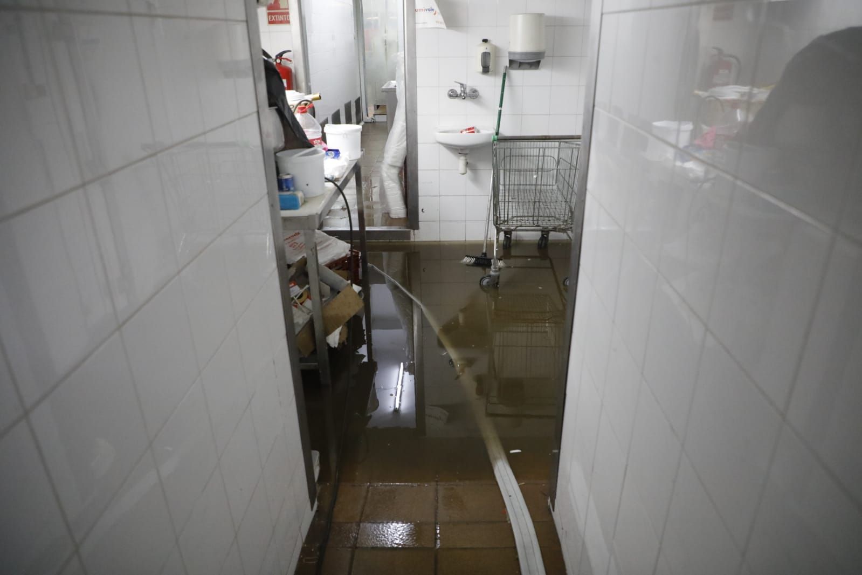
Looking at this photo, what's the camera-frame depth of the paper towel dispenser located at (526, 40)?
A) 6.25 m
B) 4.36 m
B)

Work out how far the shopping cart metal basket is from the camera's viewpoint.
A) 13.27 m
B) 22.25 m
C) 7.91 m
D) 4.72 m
D)

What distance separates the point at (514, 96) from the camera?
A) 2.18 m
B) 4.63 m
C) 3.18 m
B)

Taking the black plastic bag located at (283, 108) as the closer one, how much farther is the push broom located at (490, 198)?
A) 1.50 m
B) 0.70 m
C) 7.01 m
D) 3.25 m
A)

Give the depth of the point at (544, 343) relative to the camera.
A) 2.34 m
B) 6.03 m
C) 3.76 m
C)

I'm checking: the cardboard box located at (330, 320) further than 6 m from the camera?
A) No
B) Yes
A)

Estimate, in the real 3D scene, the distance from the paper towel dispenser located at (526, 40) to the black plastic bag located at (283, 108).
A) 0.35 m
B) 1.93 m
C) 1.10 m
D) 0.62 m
B)

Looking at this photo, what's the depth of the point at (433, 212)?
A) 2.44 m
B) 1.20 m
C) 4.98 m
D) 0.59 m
C)

